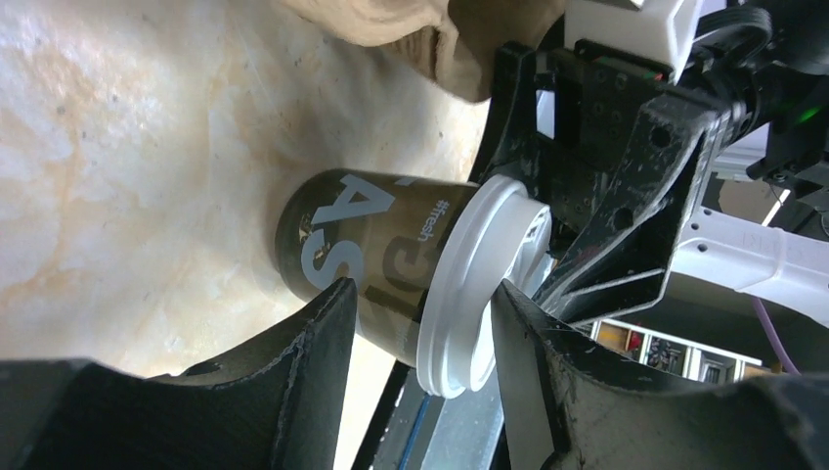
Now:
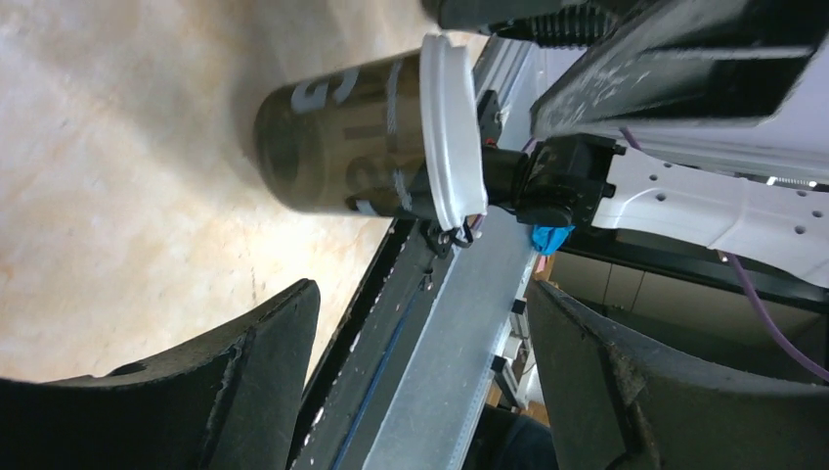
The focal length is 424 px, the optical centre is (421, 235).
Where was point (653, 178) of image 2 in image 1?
[694, 227]
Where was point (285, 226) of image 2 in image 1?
hidden
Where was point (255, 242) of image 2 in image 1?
hidden
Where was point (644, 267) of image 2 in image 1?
hidden
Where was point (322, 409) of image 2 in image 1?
[371, 468]
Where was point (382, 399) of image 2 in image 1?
[423, 441]
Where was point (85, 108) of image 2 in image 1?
[163, 274]
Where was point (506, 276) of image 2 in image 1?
hidden
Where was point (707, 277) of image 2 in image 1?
hidden
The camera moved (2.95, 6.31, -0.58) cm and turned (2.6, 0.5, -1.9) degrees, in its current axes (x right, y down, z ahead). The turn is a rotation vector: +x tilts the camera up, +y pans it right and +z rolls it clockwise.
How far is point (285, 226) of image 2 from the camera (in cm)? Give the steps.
In image 1: hidden, so can't triangulate
Depth by eye ≈ 25.4 cm
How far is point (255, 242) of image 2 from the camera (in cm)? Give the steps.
In image 1: hidden, so can't triangulate
Depth by eye ≈ 23.6 cm
